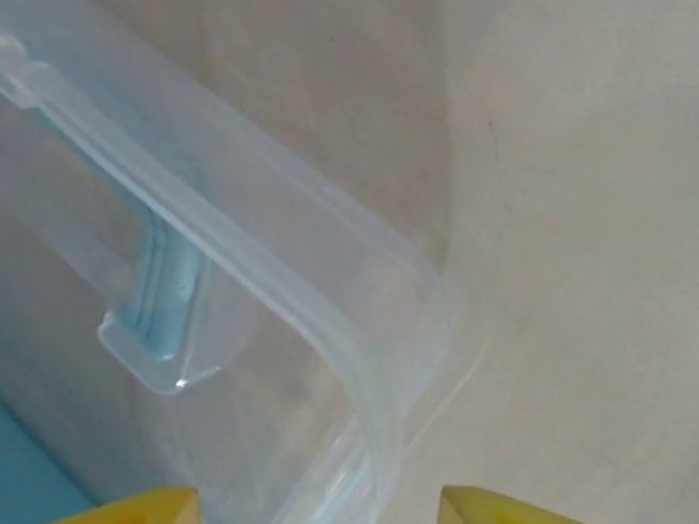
range offset point column 42, row 389 behind point column 233, row 427: 46 mm
range offset point column 87, row 429 behind point column 81, row 207: 37 mm
range offset point column 36, row 508 behind point column 397, row 197: 85 mm
range to point column 85, row 301: 210 mm
d(point column 81, row 207, point column 397, row 197): 99 mm
range point column 87, row 429 to point column 85, row 301: 51 mm
point column 233, row 427 to point column 42, row 389 straight line: 88 mm
